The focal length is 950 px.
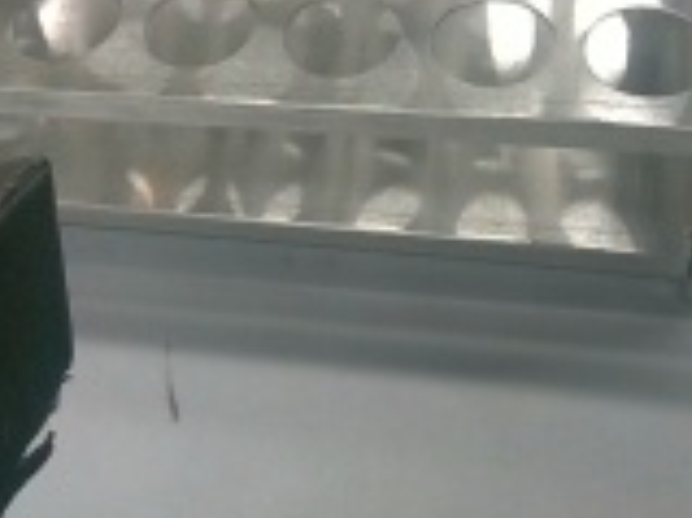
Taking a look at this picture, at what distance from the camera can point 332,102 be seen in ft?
0.451

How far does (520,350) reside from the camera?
0.550ft

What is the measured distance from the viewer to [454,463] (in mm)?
158

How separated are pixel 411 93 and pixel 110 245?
80mm

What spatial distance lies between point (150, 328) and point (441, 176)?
0.061 meters

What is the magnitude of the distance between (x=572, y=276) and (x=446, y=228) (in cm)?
3.0

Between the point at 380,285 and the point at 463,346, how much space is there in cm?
2.0

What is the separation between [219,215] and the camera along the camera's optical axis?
0.166m

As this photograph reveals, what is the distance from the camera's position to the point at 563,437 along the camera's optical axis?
0.520ft

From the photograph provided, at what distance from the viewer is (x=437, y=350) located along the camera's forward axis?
0.556 ft

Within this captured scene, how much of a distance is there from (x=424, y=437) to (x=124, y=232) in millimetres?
73

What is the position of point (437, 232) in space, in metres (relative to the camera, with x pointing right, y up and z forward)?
(0.015, 0.005, 0.159)

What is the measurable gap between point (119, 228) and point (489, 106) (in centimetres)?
8.6

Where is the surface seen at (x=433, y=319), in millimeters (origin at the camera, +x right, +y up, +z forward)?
(16, -11, 173)

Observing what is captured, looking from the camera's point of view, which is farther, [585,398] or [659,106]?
[585,398]

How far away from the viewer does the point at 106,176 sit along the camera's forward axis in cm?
17.2

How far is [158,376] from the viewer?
17.2 cm

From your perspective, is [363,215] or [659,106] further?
[363,215]

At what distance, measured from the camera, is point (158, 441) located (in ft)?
0.544

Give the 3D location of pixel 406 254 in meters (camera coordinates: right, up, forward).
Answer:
(0.012, 0.001, 0.180)
